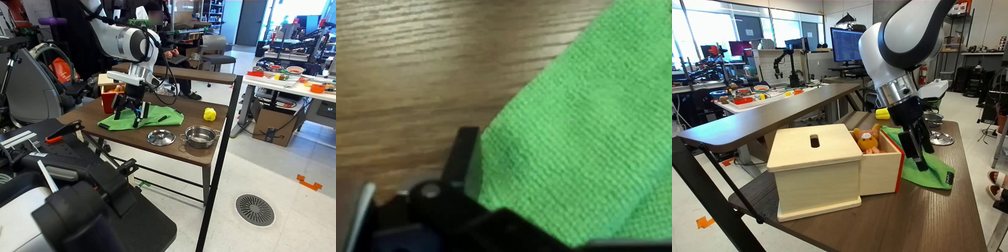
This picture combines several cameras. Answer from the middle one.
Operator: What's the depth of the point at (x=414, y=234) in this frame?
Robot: The depth is 115 mm.
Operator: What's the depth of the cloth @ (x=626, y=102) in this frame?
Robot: The depth is 164 mm.
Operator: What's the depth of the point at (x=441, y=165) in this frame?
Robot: The depth is 172 mm.
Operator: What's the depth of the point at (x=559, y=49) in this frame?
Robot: The depth is 175 mm.
